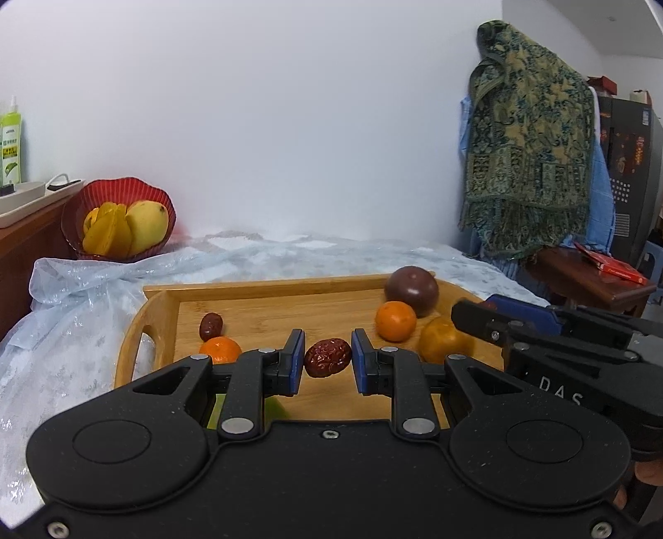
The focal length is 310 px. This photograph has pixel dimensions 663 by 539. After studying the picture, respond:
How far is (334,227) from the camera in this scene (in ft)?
2.341

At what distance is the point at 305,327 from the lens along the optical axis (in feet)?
0.992

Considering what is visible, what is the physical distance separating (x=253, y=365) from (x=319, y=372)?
0.169 ft

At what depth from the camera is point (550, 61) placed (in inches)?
24.03

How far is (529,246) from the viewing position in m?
0.678

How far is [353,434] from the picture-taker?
0.059 metres

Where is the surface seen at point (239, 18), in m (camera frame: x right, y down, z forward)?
(-0.183, -0.495, 0.469)

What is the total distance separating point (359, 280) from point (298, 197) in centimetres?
34.3

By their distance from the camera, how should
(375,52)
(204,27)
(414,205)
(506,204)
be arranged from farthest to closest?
1. (414,205)
2. (506,204)
3. (375,52)
4. (204,27)

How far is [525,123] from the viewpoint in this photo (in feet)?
2.000

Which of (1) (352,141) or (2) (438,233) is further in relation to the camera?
(2) (438,233)

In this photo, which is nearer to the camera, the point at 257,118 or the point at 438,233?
the point at 257,118

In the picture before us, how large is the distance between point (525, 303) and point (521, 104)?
70.2cm

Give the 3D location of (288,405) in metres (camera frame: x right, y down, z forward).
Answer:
(-0.030, 0.107, 0.209)

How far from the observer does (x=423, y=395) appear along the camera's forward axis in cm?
7.2

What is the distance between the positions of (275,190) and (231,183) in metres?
0.096

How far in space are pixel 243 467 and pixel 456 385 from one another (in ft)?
0.204

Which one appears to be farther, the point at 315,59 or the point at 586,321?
the point at 315,59

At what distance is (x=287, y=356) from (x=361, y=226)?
0.640m

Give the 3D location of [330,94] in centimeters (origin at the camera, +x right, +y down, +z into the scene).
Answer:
(0.3, -35.4, 59.1)

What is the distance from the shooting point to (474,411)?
0.061 metres

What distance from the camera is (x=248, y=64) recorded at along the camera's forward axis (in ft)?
1.703

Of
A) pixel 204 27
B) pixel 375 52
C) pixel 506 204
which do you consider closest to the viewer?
pixel 204 27
